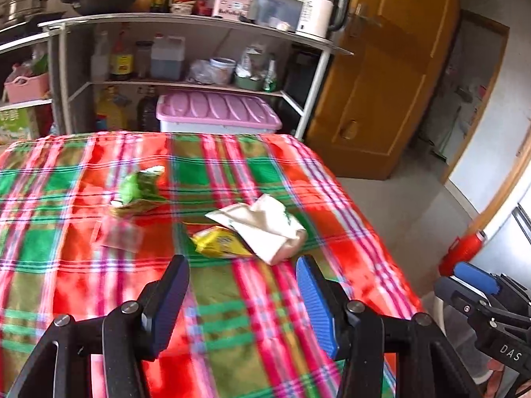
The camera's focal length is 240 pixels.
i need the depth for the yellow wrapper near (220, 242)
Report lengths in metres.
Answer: about 0.218 metres
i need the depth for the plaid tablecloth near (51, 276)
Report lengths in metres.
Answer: about 0.164 metres
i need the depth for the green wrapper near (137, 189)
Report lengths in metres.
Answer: about 0.226 metres
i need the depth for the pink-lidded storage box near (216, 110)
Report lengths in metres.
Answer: about 0.990 metres
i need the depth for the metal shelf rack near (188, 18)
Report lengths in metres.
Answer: about 0.599 metres
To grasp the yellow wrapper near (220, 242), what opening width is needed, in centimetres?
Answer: about 3.0 centimetres
